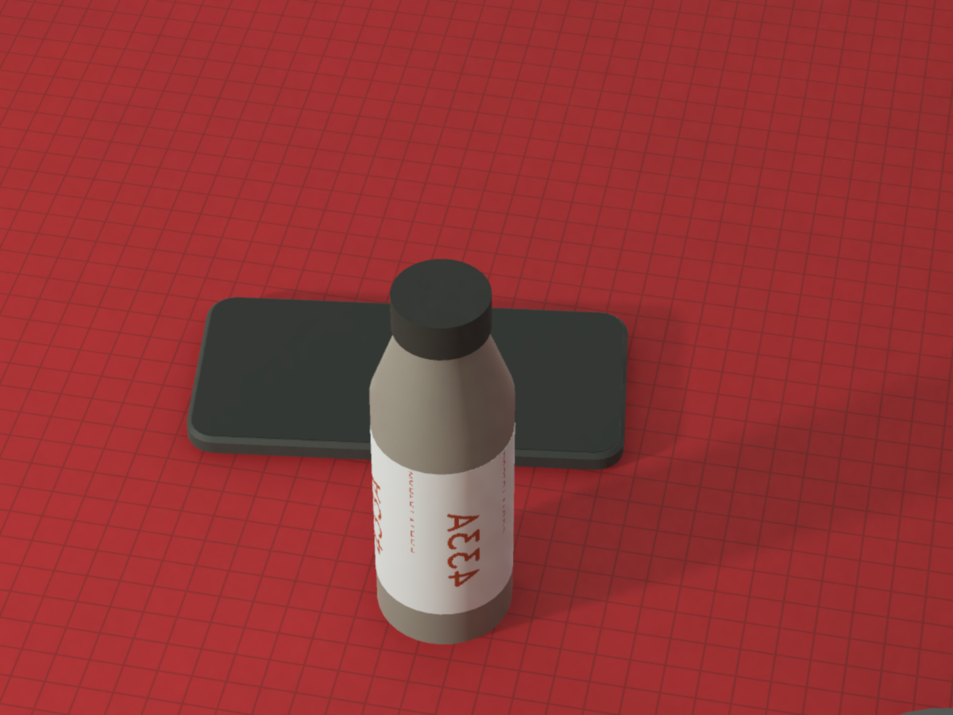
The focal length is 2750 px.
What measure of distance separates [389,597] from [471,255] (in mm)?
180

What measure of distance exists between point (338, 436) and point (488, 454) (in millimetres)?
121

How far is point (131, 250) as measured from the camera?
101.8 cm

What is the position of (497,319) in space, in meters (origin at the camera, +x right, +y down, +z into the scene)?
(0.008, -0.013, 0.980)

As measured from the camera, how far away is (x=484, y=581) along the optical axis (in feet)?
2.848

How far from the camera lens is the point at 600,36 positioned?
1110 millimetres

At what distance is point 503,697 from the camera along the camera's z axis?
868 mm

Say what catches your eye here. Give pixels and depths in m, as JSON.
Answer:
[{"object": "phone", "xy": [334, 353], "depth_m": 0.967}]

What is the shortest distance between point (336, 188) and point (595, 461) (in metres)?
0.175

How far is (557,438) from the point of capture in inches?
36.92

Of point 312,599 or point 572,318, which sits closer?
point 312,599

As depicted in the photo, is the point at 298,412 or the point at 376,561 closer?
the point at 376,561

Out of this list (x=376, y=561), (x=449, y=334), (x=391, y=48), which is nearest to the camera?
(x=449, y=334)

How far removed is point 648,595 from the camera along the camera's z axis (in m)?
0.899

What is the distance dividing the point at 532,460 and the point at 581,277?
99 mm

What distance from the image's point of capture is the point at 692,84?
108.8cm

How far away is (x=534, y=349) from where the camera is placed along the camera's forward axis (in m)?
0.969

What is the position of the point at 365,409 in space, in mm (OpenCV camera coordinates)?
(-38, 18, 948)
